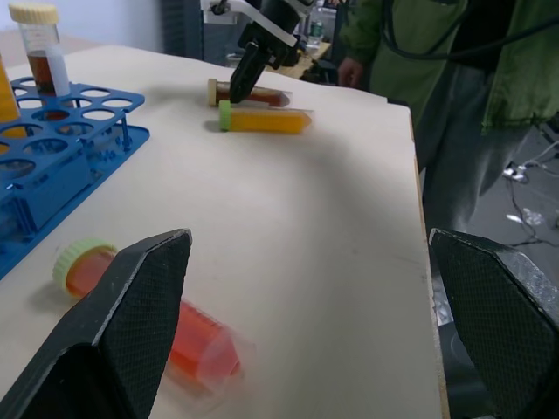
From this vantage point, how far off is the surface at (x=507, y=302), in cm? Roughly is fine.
7 cm
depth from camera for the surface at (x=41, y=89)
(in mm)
322 mm
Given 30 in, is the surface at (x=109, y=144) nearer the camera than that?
yes
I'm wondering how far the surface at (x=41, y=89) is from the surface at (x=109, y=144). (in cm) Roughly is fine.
8 cm
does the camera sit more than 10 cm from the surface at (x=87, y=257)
yes
